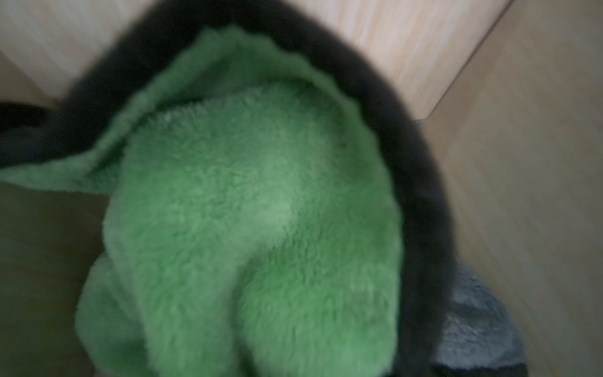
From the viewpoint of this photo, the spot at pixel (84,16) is 2.7in away.
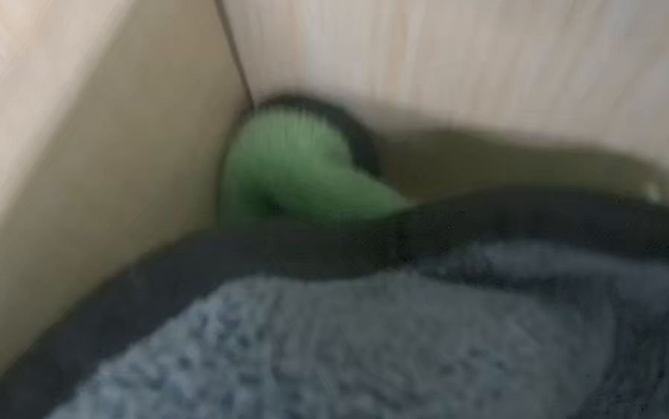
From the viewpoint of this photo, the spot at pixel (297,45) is 3.4in away.
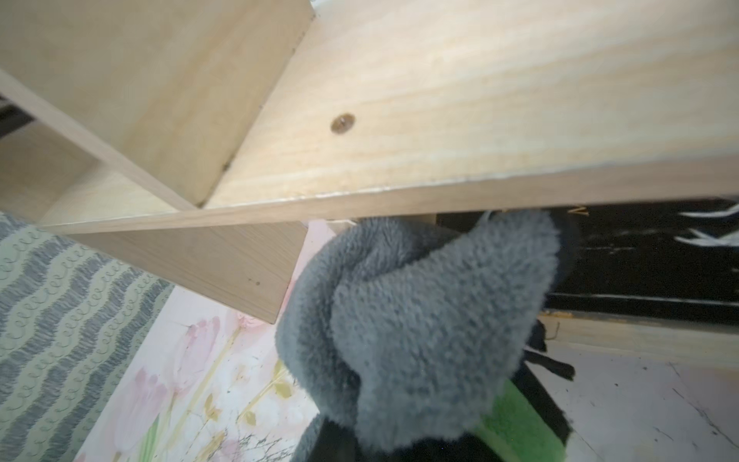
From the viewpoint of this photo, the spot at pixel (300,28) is 6.0in away.
